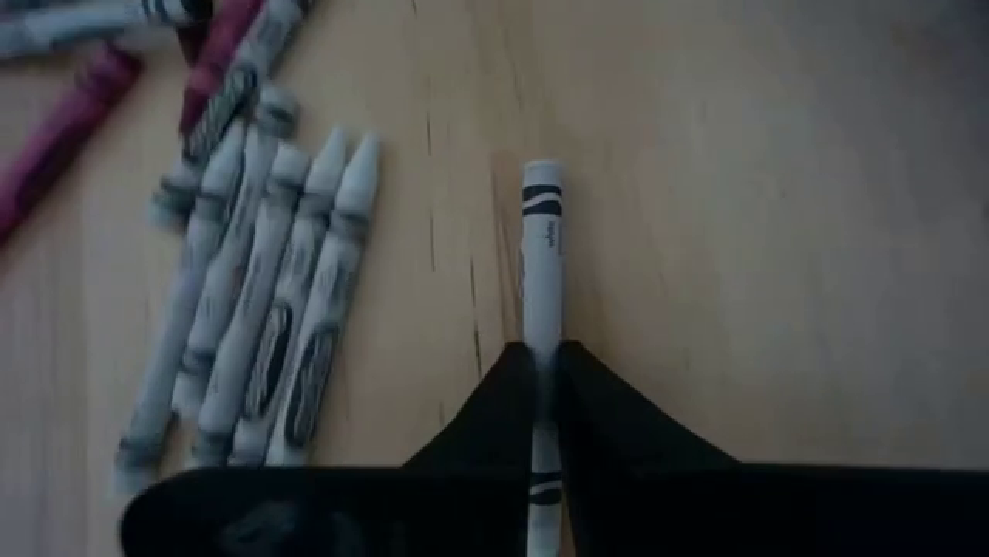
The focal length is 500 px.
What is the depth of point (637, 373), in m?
0.109
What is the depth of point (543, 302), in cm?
10.8
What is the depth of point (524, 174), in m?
0.116
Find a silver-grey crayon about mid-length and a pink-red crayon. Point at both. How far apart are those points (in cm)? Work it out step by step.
Silver-grey crayon about mid-length: pixel (275, 113), depth: about 12.2 cm
Pink-red crayon: pixel (112, 71), depth: about 12.8 cm
Difference in the image plane: about 4.8 cm
Depth difference = 12.8 - 12.2 = 0.6 cm
Straight-line distance = sqrt(difference in the image plane^2 + depth difference^2) = sqrt(4.8^2 + 0.6^2) = 4.8 cm
